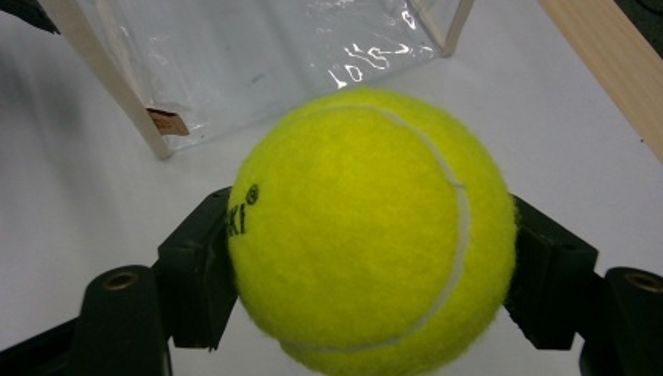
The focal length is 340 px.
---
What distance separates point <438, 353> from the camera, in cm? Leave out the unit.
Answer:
6.2
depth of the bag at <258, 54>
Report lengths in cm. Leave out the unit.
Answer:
27.9
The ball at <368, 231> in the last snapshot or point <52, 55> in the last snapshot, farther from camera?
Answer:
point <52, 55> in the last snapshot
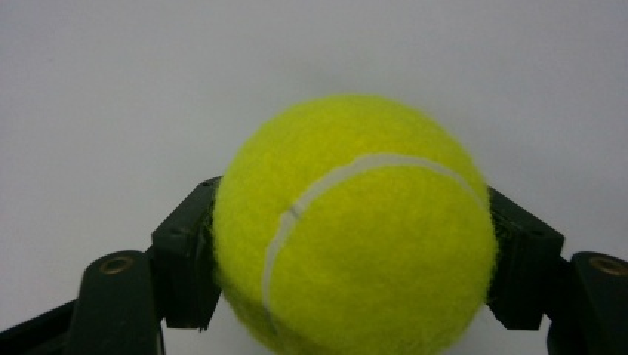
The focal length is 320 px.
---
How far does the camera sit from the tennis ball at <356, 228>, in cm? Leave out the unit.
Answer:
5.6
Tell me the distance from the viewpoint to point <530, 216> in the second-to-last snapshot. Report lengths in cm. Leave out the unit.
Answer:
8.0
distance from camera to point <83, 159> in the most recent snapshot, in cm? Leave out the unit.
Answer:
16.5
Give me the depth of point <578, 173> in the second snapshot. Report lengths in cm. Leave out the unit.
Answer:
14.8
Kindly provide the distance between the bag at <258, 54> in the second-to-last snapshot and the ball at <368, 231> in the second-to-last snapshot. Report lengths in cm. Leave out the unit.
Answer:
25.7
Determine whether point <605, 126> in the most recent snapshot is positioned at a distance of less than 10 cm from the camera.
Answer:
Nope.
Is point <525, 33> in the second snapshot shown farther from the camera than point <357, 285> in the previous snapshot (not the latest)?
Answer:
Yep.
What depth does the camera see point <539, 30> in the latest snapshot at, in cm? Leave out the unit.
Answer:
17.4
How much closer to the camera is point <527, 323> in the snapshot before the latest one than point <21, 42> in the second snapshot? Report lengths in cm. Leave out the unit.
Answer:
11.7
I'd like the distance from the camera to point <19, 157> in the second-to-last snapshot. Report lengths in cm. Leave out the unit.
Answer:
24.3
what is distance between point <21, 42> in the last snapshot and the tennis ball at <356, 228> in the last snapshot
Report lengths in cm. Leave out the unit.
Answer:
24.5
